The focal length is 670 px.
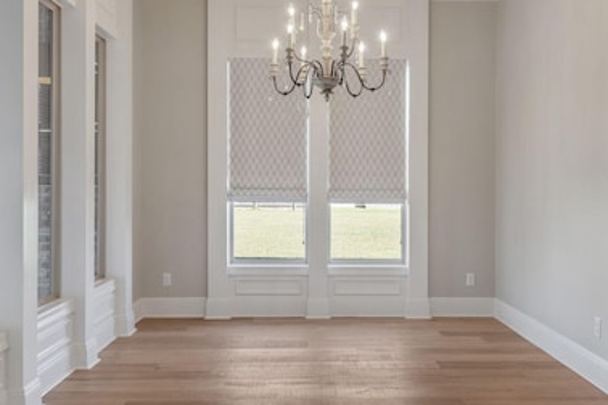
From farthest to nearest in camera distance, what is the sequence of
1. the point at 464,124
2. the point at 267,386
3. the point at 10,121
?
the point at 464,124
the point at 267,386
the point at 10,121

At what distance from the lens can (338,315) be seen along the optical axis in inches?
259

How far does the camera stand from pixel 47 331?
14.0 feet

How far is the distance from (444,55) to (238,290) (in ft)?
10.1

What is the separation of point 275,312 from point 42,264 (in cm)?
263

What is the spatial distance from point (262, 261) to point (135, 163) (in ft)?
5.05

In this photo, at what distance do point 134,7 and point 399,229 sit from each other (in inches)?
130

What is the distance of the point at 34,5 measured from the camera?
3774 mm

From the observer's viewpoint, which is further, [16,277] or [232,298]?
[232,298]

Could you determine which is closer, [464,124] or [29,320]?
[29,320]

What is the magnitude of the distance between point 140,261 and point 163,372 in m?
2.04

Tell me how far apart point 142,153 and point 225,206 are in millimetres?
950

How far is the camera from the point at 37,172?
13.0 ft

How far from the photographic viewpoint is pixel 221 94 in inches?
255

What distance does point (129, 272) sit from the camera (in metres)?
5.81

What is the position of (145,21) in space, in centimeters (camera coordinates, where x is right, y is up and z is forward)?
(-153, 175, 651)

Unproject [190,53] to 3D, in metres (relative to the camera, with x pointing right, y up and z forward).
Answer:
(-1.09, 1.44, 6.51)

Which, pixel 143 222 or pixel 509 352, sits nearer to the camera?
pixel 509 352

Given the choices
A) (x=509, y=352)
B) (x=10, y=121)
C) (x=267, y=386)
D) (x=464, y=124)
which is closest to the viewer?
(x=10, y=121)

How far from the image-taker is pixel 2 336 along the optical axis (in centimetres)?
358

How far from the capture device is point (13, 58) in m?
3.61

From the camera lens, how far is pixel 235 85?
258 inches

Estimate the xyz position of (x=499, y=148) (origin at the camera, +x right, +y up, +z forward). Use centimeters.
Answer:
(189, 52, 637)
